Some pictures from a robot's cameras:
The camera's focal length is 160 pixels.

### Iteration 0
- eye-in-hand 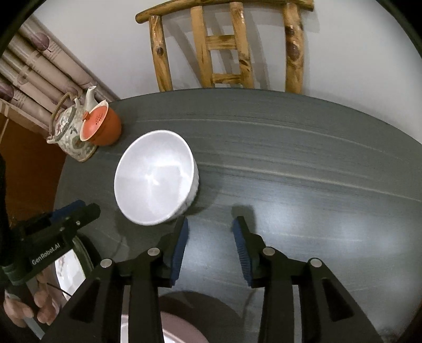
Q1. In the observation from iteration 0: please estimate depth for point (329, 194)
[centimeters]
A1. approx. 17.6 cm


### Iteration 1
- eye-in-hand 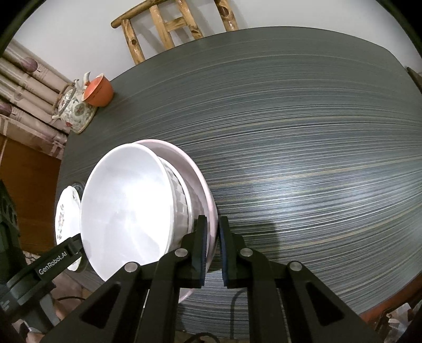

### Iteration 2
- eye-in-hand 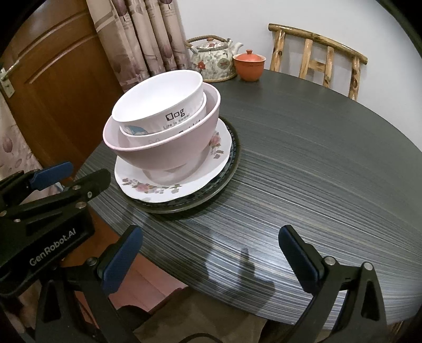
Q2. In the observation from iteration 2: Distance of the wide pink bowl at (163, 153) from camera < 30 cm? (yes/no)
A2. yes

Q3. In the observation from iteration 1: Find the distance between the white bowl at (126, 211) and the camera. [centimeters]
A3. approx. 15.5 cm

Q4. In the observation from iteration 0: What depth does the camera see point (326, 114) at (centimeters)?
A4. approx. 20.3 cm

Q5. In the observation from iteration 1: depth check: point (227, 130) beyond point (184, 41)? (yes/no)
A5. no

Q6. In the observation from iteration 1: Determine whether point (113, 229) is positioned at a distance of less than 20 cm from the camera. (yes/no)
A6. yes

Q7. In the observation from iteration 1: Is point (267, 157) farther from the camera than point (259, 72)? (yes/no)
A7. no

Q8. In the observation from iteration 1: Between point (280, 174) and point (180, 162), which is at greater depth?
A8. point (280, 174)

